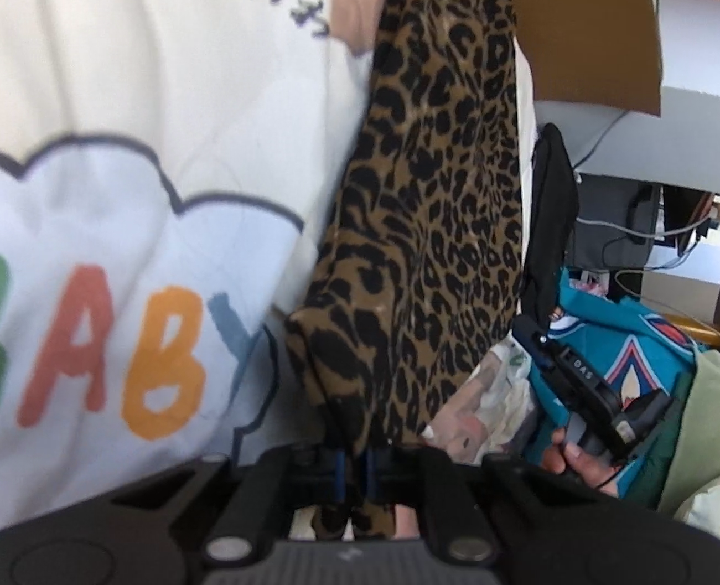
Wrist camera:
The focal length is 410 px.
Question: Does the camera see point (652, 369) from a shorter distance than point (328, 323)?
Answer: No.

Question: So how far away from us is point (514, 354) in this picture? In mm, please. Digits only.
Answer: 520

Question: Report the depth value at point (415, 167). In mm, please. Digits only.
Answer: 235

Question: In this picture, how far from the camera is point (65, 446)? In mm, please. Digits only.
Answer: 93

Question: For this image, determine the depth of point (100, 335). In mm, please. Digits only.
Answer: 105

